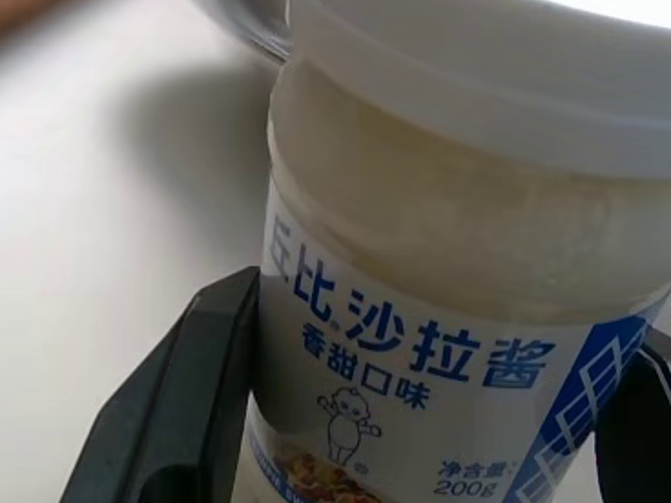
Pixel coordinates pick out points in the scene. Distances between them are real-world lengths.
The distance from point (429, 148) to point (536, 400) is three centimetres.
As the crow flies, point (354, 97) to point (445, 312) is two centimetres.
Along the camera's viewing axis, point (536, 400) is eight centimetres out.
